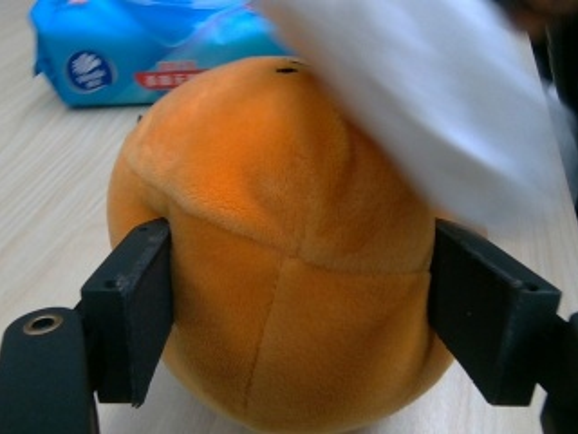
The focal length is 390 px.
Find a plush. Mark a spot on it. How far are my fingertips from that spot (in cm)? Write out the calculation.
Where the fingertips would meet: at (297, 243), depth ~ 11.4 cm
Plush: at (279, 225), depth ~ 7.8 cm
Forward = object depth - fingertip depth = 7.8 - 11.4 = -3.6 cm
Right of the fingertips ~ -0.7 cm
Down from the fingertips ~ -0.6 cm
Distance = sqrt(forward**2 + right**2 + down**2) = sqrt((-3.6)**2 + (-0.7)**2 + (-0.6)**2) = 3.7 cm
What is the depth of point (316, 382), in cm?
8.3
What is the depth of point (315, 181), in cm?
7.7
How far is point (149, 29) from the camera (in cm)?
25.5
